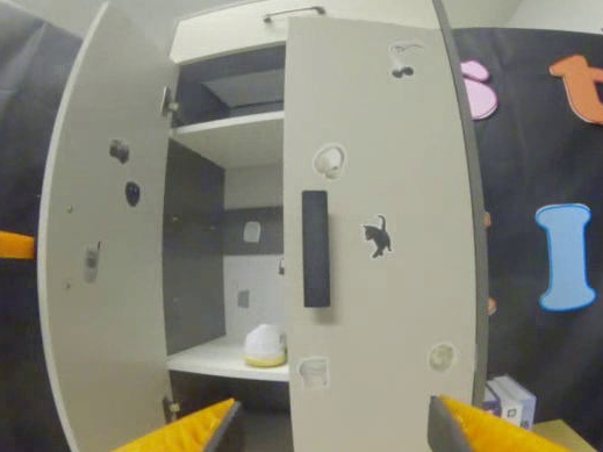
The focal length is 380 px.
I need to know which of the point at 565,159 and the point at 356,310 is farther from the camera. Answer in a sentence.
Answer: Of the pair the point at 565,159 and the point at 356,310, the one farther out is the point at 565,159.
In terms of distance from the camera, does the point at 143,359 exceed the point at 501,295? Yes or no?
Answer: no
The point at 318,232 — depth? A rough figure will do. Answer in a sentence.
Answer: Along the camera's viewing axis, the point at 318,232 is 0.43 metres out.
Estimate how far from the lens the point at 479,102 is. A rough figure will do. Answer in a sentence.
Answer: Measured from the camera, the point at 479,102 is 0.93 metres away.
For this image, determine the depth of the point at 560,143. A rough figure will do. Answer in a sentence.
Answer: The range from the camera to the point at 560,143 is 0.83 metres.
